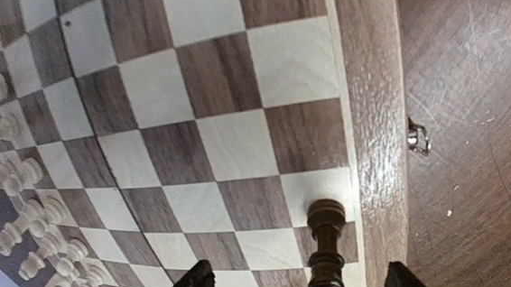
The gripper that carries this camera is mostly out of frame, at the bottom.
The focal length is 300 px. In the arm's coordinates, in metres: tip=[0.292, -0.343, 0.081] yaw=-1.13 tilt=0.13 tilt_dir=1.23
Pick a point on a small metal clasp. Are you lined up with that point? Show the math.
Small metal clasp: at (416, 129)
Where the gripper would land: (308, 218)
Gap right in the picture ~ 0.046 m
Gap up in the picture ~ 0.035 m
Picture right, in the arm's axes = (cos(yaw), sin(yaw)) = (cos(-1.13), sin(-1.13)) = (0.427, -0.904)
Picture up, in the arm's axes = (-sin(yaw), cos(yaw)) = (0.904, 0.427)
Move = gap right * picture right + gap up * picture up = 0.046 * (0.427, -0.904) + 0.035 * (0.904, 0.427) = (0.051, -0.027) m
Goal = tip + move = (0.292, -0.343) + (0.051, -0.027) = (0.343, -0.370) m
Distance to move = sqrt(0.051**2 + (-0.027)**2) = 0.058 m
Lined up (within 0.02 m)? 0.058 >= 0.02, so no
